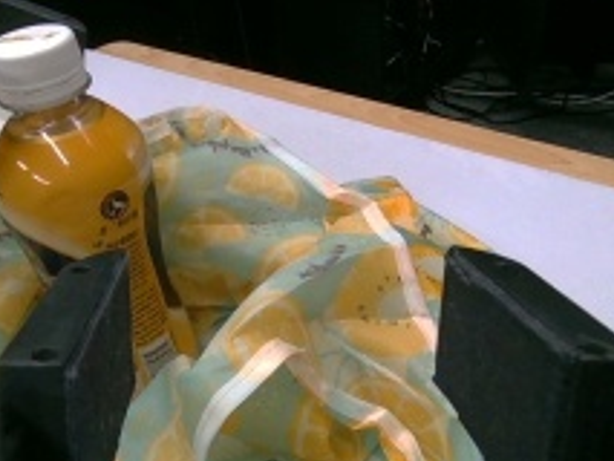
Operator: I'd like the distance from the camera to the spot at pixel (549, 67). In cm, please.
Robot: 205.9 centimetres
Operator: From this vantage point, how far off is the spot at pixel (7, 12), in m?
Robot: 0.230 metres
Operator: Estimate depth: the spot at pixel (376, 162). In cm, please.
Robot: 44.6 centimetres
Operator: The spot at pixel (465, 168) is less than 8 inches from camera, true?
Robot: no
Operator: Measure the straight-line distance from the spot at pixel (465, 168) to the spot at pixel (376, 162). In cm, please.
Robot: 5.9 centimetres
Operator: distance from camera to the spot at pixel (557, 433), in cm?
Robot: 7.3 centimetres
